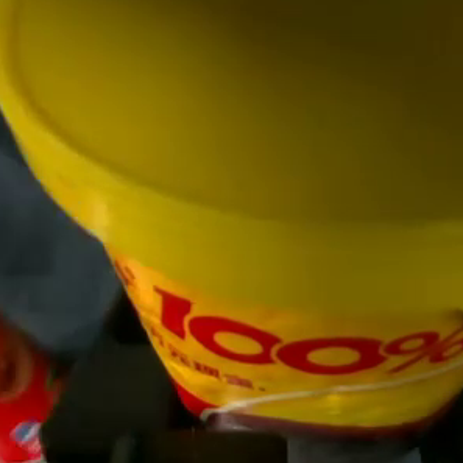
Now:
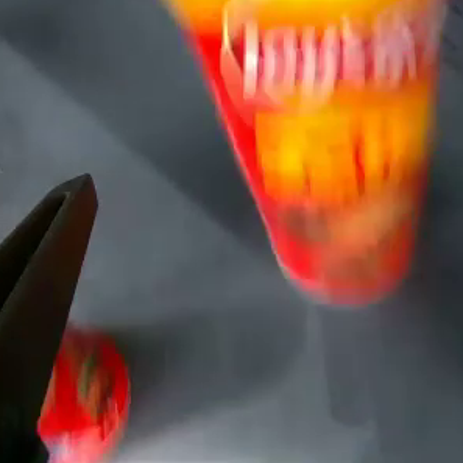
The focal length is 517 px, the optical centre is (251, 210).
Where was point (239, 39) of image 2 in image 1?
moved
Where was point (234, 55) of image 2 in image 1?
moved
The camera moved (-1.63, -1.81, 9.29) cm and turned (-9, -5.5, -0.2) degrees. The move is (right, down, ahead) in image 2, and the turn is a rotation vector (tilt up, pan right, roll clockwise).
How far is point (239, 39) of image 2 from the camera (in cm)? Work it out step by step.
Same point in image 1: it moved, so can't triangulate
Depth by eye ≈ 9.9 cm
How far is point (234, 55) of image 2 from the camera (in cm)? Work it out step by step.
Same point in image 1: it moved, so can't triangulate
Depth by eye ≈ 10.3 cm
